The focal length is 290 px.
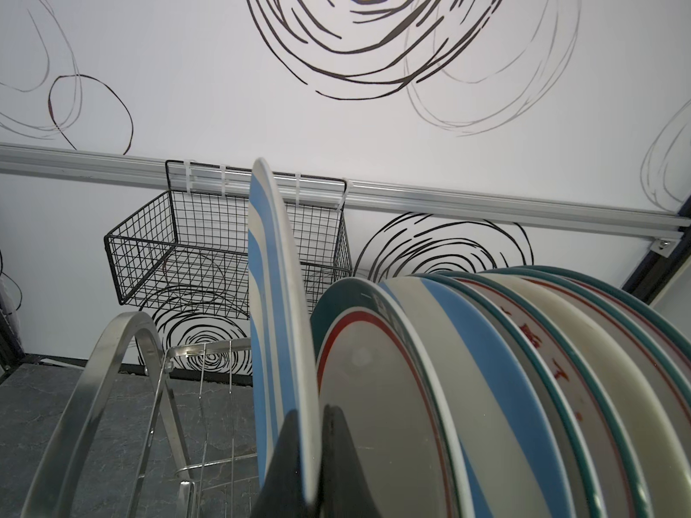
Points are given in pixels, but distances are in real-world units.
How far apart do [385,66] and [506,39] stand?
147 mm

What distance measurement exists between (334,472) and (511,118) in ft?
1.577

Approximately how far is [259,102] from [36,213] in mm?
451

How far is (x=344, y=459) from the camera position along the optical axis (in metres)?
0.069

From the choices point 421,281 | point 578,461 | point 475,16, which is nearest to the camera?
point 578,461

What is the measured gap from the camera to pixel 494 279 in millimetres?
200

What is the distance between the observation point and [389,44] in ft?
1.217

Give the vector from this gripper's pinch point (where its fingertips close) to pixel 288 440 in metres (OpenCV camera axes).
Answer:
(-0.003, -0.006, -0.019)

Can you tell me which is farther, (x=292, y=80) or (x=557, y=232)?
(x=557, y=232)

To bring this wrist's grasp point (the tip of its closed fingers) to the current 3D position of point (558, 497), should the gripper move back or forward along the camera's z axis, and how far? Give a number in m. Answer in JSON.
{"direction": "forward", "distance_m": 0.018}

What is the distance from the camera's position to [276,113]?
397 millimetres

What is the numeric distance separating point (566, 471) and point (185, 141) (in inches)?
19.41

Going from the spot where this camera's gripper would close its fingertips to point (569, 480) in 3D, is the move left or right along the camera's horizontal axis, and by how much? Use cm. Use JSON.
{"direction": "right", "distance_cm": 9.1}

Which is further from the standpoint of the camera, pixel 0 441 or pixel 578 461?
pixel 0 441

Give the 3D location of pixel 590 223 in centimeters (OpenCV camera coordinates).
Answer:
(37.1, -5.1, 49.1)

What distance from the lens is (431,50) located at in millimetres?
378

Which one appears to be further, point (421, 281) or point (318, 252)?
point (318, 252)

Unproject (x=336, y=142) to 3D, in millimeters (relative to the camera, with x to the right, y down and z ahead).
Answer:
(-15, -159, 421)

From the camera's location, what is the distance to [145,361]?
223 mm

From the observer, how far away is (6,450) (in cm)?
41.5

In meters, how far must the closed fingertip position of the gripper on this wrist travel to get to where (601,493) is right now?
0.105

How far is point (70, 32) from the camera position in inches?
13.14

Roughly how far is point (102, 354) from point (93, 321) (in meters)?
0.594

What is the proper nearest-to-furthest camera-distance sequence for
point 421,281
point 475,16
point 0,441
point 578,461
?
point 578,461 < point 421,281 < point 475,16 < point 0,441

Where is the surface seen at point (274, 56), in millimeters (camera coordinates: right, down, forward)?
(-94, -246, 365)

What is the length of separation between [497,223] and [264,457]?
1.562 feet

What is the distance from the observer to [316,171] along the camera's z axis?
0.439 metres
